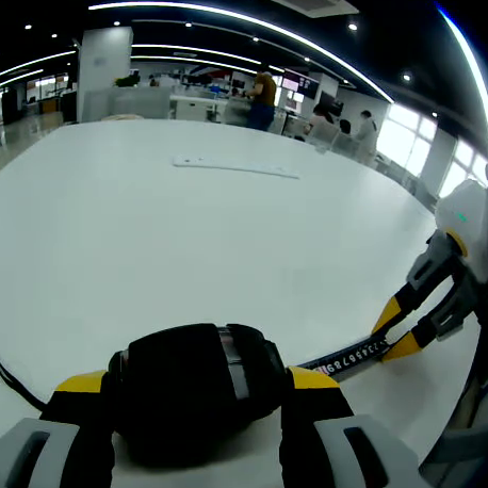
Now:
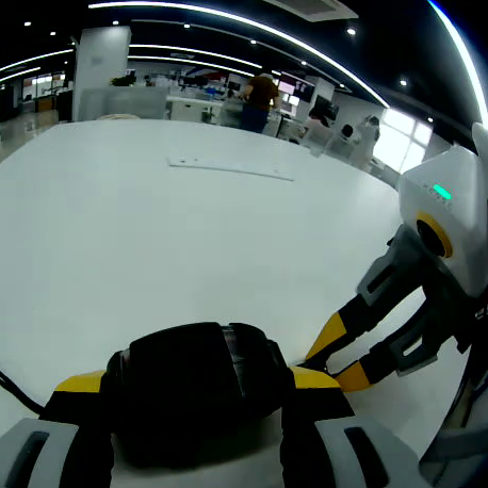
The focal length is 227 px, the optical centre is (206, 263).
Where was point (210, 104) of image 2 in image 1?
[214, 103]
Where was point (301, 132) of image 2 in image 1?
[306, 129]
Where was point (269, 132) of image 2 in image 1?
[274, 130]
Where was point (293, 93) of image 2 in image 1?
[297, 90]
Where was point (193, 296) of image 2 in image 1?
[197, 296]
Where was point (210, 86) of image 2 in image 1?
[214, 85]
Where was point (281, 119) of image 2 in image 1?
[286, 116]
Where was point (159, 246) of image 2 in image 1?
[163, 247]
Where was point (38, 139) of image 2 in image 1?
[43, 141]
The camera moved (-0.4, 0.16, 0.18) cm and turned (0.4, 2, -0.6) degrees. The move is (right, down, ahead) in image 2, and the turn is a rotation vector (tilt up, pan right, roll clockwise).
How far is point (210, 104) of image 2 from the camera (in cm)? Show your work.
Match in image 1: (214, 103)
Lens distortion: too large to triangulate
Depth by eye ≈ 258.0 cm
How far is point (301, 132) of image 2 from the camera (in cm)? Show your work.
Match in image 1: (306, 129)
Lens distortion: too large to triangulate
Depth by eye ≈ 250.7 cm
